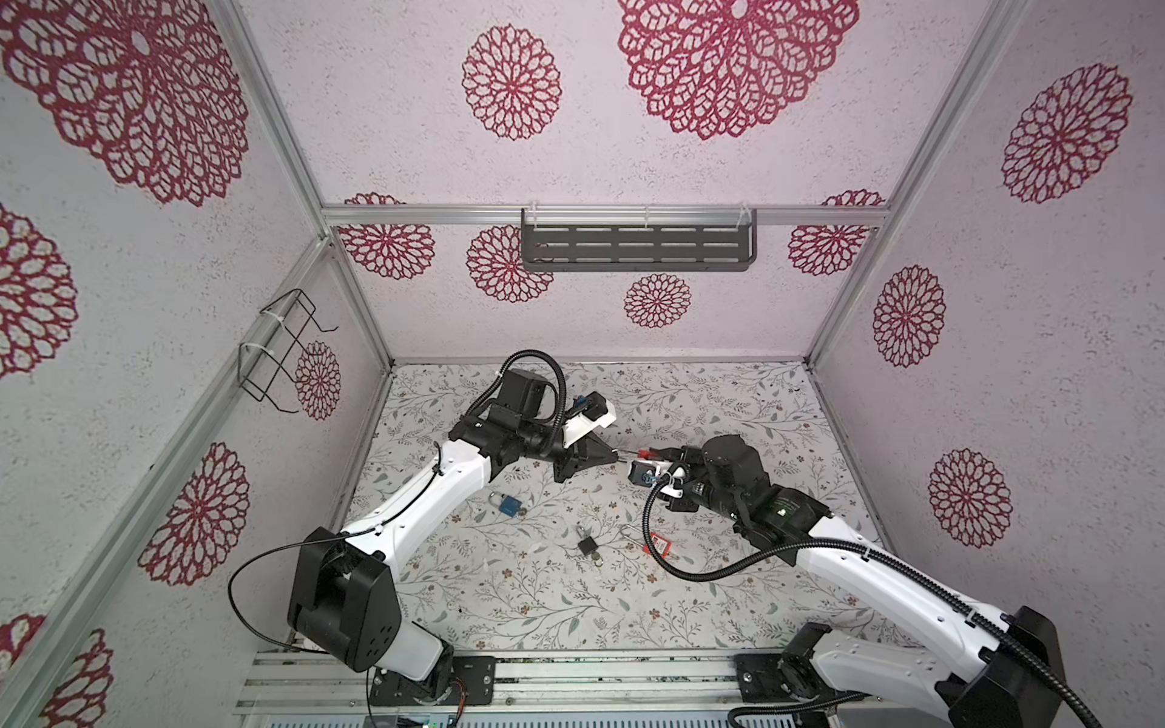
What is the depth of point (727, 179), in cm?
90.8
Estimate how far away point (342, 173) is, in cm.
88.4
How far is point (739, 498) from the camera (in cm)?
57.0
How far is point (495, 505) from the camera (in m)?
0.96
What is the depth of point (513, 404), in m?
0.63
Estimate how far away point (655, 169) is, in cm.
89.2
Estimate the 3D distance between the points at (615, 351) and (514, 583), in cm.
67.6
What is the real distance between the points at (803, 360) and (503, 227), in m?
0.88
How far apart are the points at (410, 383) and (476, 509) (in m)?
0.43
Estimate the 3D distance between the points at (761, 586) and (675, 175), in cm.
82.0
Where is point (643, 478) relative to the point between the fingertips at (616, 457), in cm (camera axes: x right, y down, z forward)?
3.0, 1.7, -10.9
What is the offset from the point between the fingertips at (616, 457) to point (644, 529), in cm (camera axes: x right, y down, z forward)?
2.9, 8.5, -12.3
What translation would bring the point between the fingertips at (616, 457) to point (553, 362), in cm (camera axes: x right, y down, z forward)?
-9.6, -14.6, -12.4
